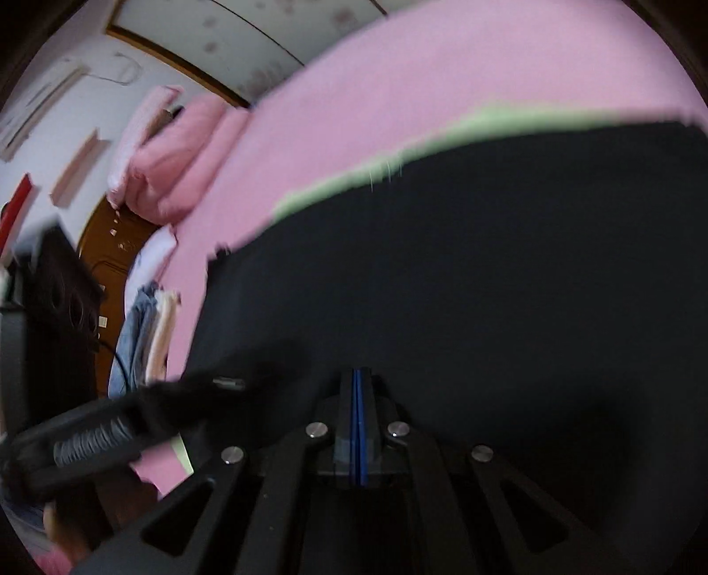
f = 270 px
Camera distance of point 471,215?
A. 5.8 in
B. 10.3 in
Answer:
A
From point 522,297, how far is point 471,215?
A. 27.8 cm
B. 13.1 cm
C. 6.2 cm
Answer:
C
